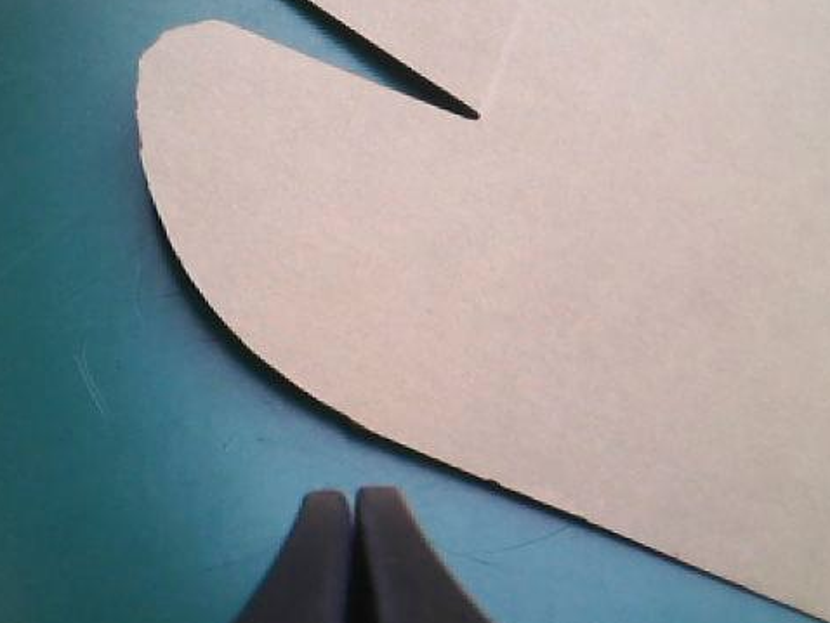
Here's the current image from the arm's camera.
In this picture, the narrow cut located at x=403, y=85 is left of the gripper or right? Looks like right.
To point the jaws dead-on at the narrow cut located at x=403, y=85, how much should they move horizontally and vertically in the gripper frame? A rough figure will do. Move 1 in to the right and 2 in up.
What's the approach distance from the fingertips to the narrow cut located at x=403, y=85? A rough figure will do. 6 in from the fingertips.
